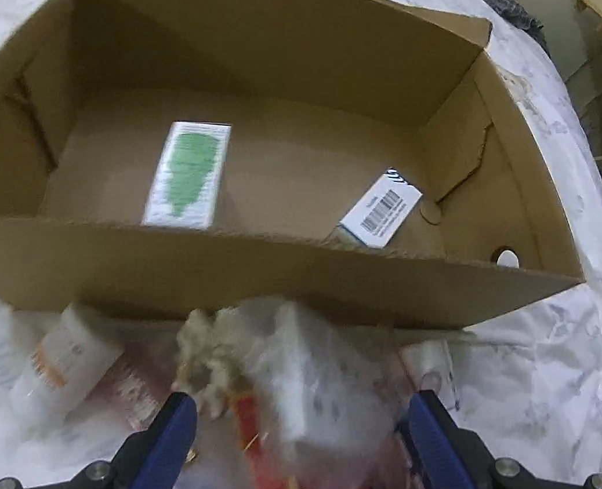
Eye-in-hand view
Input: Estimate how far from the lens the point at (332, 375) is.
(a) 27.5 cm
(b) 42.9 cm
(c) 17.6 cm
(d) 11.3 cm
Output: (d)
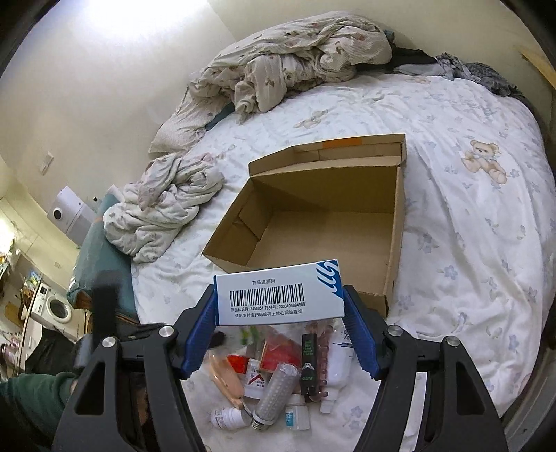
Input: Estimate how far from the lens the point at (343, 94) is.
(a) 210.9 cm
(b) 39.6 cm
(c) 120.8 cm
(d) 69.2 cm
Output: (d)
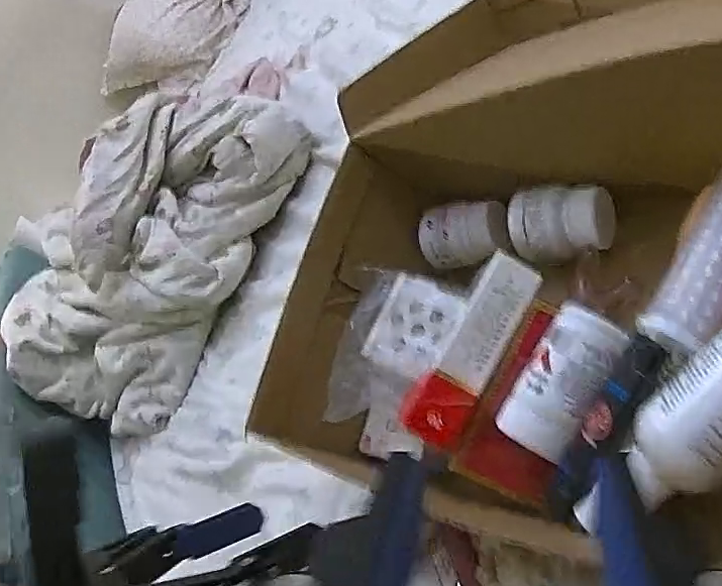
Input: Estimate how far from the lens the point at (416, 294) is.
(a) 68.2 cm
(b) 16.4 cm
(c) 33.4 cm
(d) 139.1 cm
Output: (c)
